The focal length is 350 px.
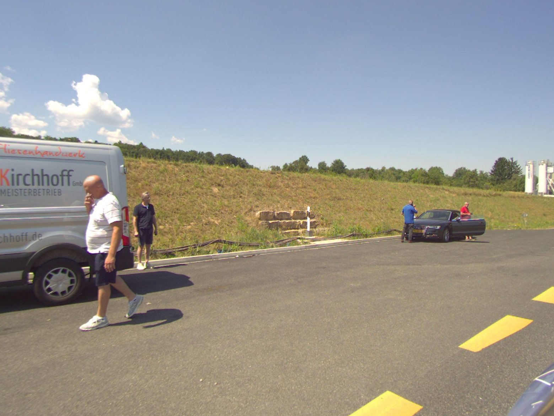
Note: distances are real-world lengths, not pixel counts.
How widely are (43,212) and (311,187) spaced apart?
624 inches

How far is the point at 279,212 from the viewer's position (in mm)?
16157

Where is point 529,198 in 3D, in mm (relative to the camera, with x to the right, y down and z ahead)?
(32321, -1235, 46667)

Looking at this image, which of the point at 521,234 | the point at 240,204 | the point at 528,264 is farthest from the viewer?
the point at 521,234

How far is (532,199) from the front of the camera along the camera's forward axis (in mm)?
46769

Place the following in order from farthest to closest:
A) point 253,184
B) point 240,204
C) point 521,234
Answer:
point 521,234, point 253,184, point 240,204

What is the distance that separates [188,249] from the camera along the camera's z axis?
10.2 meters

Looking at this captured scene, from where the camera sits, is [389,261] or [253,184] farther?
[253,184]

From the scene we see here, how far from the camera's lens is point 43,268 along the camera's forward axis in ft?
16.9

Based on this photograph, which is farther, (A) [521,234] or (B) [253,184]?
(A) [521,234]

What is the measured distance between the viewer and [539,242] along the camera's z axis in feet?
49.4

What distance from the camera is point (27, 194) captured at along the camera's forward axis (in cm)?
506

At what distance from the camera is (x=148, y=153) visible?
14.9m

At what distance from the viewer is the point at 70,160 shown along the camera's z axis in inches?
214

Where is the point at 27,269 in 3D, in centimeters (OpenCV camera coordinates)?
(-380, 90, 523)

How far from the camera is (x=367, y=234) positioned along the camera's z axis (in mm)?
16965

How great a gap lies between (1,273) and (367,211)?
17.9 m

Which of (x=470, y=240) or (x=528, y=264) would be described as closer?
(x=528, y=264)

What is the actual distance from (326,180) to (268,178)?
4841 millimetres

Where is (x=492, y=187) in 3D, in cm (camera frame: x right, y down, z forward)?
(2596, -240, 4360)

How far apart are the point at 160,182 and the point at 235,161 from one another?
5087 millimetres

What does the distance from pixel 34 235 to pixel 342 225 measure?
14.2 m

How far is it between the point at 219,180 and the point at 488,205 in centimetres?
2736
